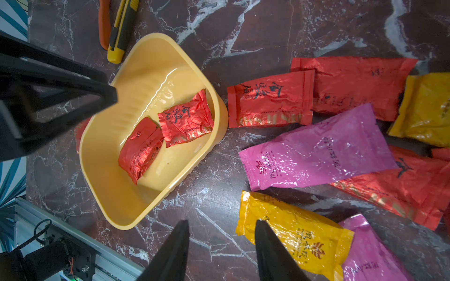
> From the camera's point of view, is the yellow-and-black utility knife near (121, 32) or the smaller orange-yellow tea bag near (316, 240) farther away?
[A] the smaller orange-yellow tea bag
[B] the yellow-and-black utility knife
[B]
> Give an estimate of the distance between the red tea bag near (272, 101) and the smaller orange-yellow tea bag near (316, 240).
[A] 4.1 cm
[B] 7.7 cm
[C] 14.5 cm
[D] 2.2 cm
[C]
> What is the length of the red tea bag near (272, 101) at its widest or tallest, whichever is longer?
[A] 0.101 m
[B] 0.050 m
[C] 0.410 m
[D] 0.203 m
[A]
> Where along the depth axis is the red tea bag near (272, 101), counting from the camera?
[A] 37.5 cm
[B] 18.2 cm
[B]
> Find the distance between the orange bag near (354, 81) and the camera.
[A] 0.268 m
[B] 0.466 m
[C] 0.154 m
[C]
